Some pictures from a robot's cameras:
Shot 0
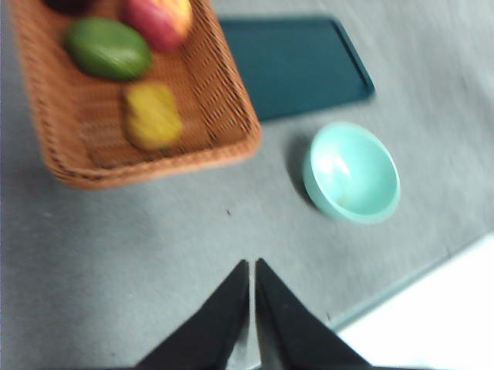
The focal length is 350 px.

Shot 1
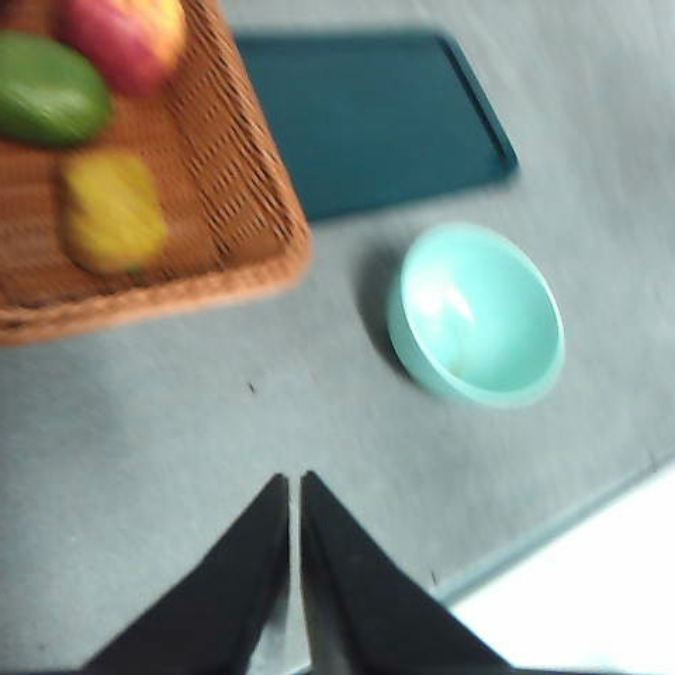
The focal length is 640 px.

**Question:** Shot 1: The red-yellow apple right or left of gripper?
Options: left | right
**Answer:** left

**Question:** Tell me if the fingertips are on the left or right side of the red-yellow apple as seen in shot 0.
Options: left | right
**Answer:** right

